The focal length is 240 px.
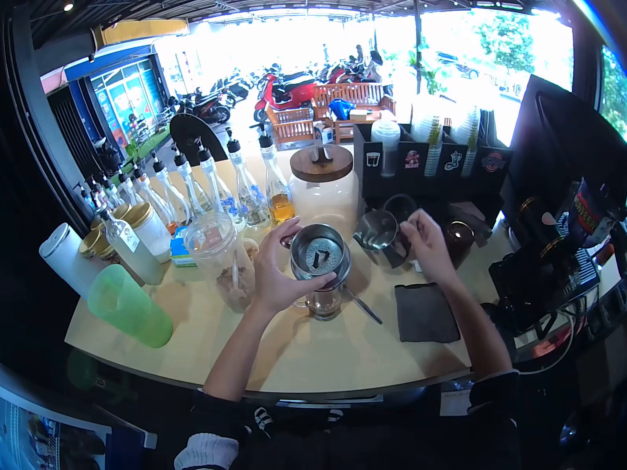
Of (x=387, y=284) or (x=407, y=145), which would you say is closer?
(x=407, y=145)

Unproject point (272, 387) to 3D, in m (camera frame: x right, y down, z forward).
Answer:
(-0.069, 0.274, 0.366)

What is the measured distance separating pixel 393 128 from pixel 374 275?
32.0 centimetres

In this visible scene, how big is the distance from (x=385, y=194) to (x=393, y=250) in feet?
0.504

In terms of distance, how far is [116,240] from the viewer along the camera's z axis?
0.404m

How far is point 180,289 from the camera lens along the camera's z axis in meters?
0.527

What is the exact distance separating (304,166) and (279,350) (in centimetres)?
35.0

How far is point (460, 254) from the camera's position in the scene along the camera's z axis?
1.450 ft

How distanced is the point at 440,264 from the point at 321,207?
370 millimetres

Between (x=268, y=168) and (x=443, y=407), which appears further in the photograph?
(x=443, y=407)

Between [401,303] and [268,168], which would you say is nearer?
[401,303]

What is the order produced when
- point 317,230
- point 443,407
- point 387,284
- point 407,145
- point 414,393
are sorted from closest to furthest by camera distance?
point 317,230 < point 407,145 < point 387,284 < point 443,407 < point 414,393

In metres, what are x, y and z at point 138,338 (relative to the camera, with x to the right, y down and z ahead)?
(-0.350, 0.209, 0.357)

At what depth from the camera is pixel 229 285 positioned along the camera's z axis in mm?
405

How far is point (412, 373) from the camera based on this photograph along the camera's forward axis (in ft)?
1.448

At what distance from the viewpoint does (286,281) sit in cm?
30.9

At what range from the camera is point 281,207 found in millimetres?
602

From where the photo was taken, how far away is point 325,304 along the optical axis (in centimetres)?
41.8

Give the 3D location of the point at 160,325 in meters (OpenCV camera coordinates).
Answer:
(-0.326, 0.194, 0.412)

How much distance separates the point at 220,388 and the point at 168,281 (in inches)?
14.58

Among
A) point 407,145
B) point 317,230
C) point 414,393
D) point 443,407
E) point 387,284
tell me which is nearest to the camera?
point 317,230

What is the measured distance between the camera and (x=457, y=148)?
436 millimetres

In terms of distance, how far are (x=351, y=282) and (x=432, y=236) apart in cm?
23.2
